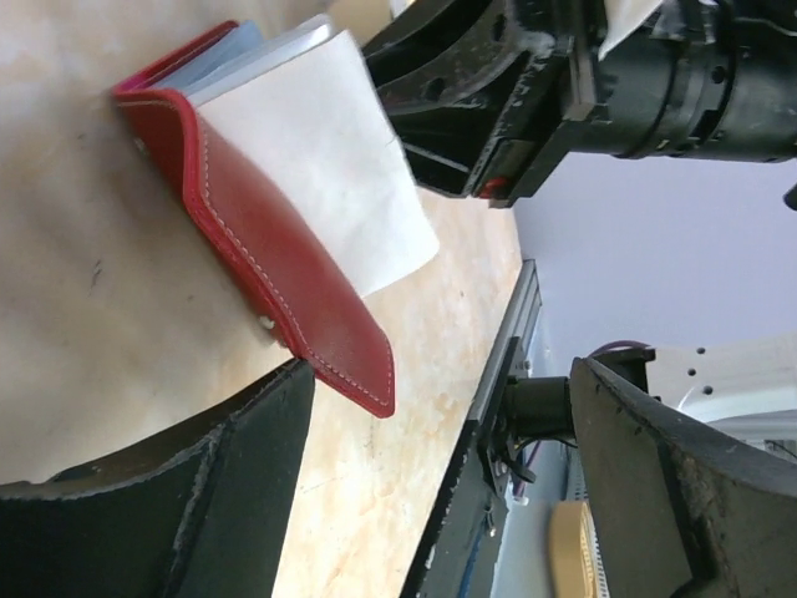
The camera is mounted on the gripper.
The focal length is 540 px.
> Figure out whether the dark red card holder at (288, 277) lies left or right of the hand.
Left.
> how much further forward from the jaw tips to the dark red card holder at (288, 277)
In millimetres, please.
Roughly 15 millimeters.
